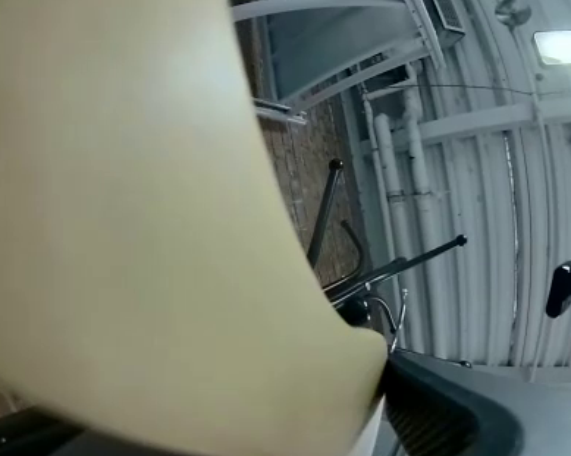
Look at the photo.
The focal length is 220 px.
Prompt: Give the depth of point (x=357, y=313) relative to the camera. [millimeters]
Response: 141

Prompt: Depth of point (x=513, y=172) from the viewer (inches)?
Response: 35.8

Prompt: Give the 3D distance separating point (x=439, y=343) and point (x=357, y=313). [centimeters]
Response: 152.9

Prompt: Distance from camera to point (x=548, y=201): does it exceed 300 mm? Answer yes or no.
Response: Yes.

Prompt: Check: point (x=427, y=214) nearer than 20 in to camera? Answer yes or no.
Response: No.

